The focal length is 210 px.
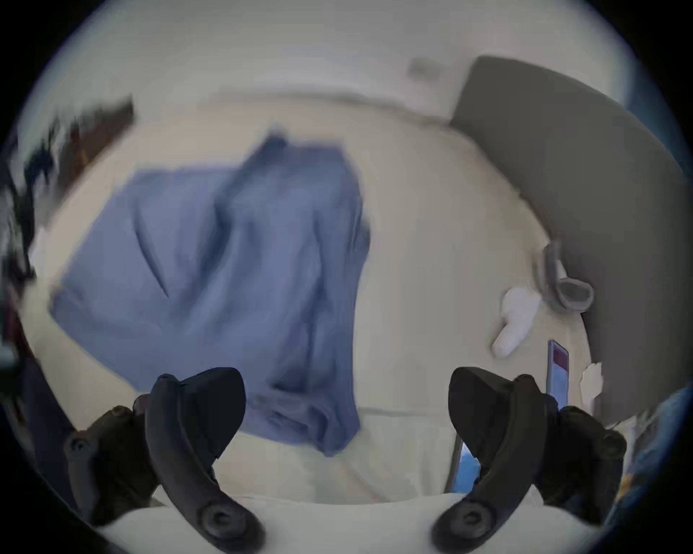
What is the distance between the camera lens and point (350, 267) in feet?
0.92

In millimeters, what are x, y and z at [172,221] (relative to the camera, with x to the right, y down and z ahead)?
(-324, -104, 283)

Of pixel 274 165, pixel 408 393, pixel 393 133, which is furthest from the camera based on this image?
pixel 393 133

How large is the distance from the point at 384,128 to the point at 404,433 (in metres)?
0.89

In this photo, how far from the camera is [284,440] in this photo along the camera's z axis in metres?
0.17

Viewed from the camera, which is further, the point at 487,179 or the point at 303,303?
the point at 487,179

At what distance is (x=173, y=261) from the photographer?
0.24 metres

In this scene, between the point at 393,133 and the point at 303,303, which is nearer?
the point at 303,303

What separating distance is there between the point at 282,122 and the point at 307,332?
740 mm

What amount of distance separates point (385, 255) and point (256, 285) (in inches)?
7.33

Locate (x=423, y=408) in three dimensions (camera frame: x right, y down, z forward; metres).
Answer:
(0.086, 0.147, 0.190)

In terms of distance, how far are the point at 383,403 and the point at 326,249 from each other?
0.21 meters

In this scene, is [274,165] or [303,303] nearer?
[303,303]

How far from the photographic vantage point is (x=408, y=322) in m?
0.25

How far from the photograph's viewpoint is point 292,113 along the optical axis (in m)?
0.67

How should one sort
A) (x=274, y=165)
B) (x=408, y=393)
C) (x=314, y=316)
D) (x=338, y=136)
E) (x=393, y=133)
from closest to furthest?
1. (x=408, y=393)
2. (x=314, y=316)
3. (x=274, y=165)
4. (x=338, y=136)
5. (x=393, y=133)

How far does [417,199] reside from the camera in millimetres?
394

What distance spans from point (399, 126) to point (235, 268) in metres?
0.89

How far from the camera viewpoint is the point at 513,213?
46.6 cm

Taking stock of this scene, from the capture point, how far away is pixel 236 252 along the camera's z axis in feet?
0.87

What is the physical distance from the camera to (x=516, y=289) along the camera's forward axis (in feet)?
0.93

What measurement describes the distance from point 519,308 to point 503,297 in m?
0.04

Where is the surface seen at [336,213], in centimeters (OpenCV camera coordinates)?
(-1.6, -10.6, 32.9)
